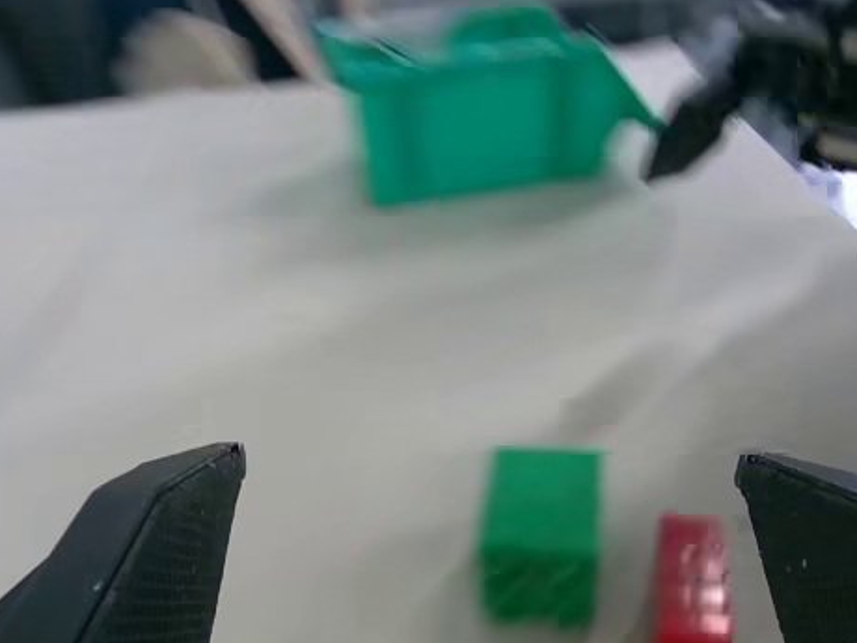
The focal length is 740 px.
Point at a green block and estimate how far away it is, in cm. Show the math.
Location: (541, 541)
Edges: (536, 620), (543, 449)
Apparent span = sqrt((543 - 536)**2 + (620 - 449)**2) = 171 px
Real span ~ 5.0 cm
Depth = focal length * real span / apparent span = 740 * 5.0 / 171 = 21.6 cm
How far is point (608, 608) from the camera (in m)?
0.21
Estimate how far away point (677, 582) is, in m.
0.19
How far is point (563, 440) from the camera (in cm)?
26.7
